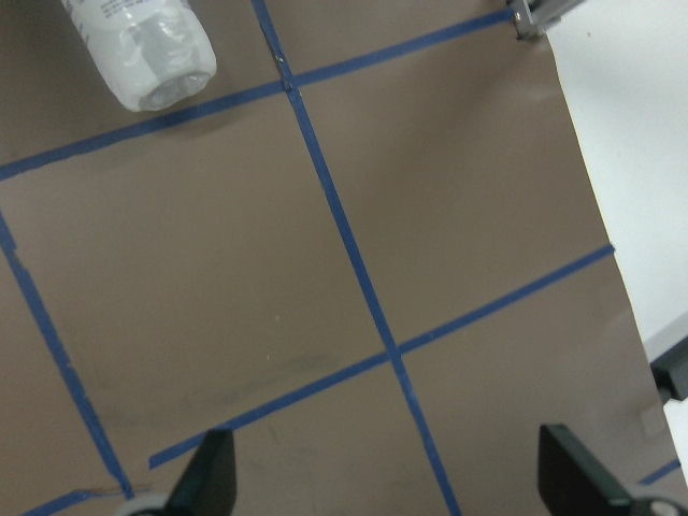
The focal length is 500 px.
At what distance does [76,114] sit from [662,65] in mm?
614

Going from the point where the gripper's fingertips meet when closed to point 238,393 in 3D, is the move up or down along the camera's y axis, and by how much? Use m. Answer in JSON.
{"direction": "down", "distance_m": 0.051}

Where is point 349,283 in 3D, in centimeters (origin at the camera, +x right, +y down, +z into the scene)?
(0.4, 2.0, 42.2)

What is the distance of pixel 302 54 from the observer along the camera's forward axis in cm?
40.6

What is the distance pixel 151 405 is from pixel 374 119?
0.963ft

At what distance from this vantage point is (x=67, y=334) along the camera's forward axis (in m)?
0.373

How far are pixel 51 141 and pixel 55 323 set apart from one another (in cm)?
13.4

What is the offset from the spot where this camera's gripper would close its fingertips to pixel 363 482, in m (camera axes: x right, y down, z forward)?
(0.004, 0.135, 0.271)

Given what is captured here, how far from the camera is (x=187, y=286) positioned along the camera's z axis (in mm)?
392

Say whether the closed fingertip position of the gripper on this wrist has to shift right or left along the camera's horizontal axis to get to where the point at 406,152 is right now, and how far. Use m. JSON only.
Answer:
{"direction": "right", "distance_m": 0.041}

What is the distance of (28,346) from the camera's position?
0.367m

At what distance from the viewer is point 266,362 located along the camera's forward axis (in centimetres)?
40.8

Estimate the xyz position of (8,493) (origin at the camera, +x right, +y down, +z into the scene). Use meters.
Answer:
(-0.251, 0.174, 0.368)

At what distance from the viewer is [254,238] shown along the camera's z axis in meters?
0.403

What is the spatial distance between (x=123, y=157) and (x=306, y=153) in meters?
0.141

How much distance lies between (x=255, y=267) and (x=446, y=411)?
8.39 inches

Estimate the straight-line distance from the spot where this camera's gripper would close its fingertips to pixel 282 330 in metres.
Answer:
0.258

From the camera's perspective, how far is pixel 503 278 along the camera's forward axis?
45.5 centimetres

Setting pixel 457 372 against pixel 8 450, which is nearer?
pixel 8 450

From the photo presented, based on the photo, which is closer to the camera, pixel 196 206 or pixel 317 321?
pixel 196 206

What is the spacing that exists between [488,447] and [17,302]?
1.340 ft

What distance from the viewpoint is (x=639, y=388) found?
49.5 centimetres

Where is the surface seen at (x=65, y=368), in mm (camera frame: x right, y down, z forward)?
(-211, 81, 374)

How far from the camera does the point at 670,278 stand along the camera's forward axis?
587 mm
